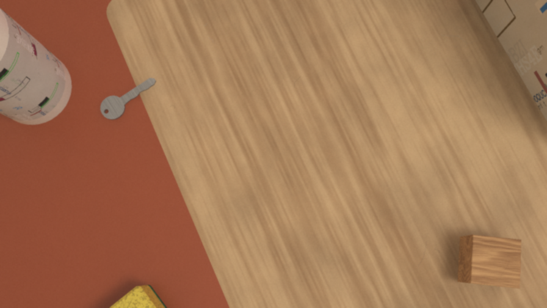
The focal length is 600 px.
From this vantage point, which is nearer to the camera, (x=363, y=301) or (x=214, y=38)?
(x=363, y=301)

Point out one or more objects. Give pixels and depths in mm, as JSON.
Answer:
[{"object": "block", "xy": [489, 261], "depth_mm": 456}, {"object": "key", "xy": [120, 102], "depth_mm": 523}]

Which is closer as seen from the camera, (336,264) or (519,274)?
(519,274)

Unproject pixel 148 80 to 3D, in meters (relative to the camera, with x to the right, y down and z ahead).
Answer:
(-0.111, -0.064, 0.526)

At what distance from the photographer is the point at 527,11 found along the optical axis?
462 millimetres

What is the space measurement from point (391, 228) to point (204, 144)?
0.175m

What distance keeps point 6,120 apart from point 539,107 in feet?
1.524

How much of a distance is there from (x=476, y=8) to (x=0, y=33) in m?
0.390

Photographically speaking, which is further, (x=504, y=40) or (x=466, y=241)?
(x=504, y=40)

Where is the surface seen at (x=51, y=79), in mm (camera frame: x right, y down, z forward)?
(-181, -61, 486)

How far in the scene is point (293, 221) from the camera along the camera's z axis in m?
0.503

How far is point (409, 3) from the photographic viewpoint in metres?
0.535

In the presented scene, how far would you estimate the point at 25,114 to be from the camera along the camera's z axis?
1.619ft

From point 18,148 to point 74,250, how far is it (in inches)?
4.07

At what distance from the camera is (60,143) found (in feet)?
1.709

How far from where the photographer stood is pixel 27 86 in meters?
0.456

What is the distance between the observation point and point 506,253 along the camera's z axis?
0.457 meters

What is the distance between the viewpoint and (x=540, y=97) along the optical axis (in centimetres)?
50.3
